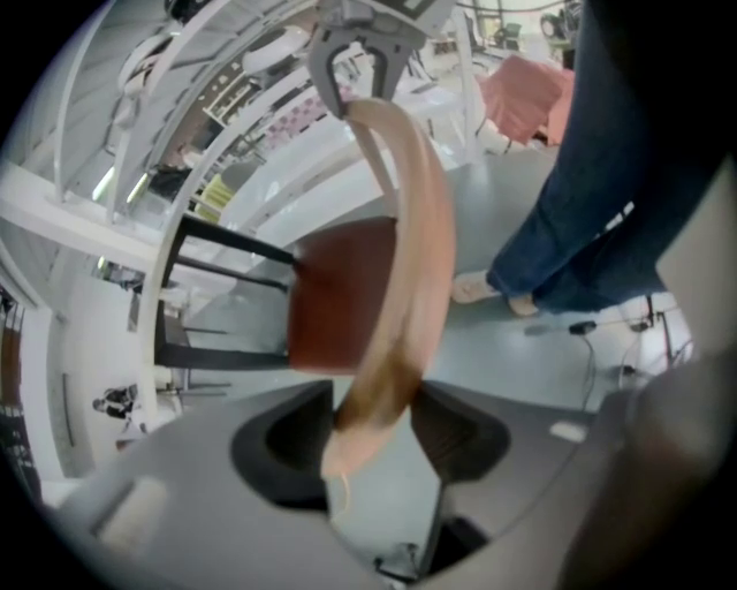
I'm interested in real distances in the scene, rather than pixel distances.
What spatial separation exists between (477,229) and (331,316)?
0.797 m

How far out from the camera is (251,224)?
930 millimetres

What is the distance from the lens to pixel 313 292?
1.336ft

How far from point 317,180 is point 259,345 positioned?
5.620 feet

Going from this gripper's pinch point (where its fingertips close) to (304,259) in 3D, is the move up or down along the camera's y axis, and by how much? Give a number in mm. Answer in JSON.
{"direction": "up", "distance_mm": 145}

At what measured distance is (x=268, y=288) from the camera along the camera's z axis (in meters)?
1.144

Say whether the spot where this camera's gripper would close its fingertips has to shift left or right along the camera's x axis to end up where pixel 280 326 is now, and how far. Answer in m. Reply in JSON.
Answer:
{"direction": "left", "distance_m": 0.573}

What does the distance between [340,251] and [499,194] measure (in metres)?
0.909

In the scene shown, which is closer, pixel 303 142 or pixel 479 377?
pixel 479 377

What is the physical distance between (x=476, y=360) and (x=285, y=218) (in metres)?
1.854

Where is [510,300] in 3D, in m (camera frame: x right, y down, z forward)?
(0.566, 0.020, 0.578)

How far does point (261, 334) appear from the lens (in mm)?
1085

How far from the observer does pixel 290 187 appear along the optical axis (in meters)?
0.791

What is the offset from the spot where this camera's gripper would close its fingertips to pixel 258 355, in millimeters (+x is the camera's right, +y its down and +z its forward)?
(-336, 126, 339)

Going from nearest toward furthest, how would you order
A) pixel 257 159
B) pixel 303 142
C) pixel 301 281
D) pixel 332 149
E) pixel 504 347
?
1. pixel 301 281
2. pixel 504 347
3. pixel 332 149
4. pixel 303 142
5. pixel 257 159

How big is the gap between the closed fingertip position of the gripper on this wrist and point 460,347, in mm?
697

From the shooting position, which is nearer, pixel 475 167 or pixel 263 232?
pixel 475 167

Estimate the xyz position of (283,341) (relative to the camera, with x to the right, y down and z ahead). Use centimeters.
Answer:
(-48.9, 26.8, 92.1)

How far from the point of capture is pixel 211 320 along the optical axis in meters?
1.476

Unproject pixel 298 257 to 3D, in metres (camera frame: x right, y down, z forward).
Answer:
(-0.186, -0.100, 0.435)

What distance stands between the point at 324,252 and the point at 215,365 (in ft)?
1.282

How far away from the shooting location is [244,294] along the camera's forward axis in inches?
49.90

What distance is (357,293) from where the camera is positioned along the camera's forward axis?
37.9cm

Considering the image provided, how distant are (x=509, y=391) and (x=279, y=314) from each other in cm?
129.6

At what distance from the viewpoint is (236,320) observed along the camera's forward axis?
1.252m

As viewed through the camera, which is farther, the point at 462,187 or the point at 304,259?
the point at 462,187

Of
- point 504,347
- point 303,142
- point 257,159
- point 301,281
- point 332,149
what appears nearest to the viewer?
point 301,281
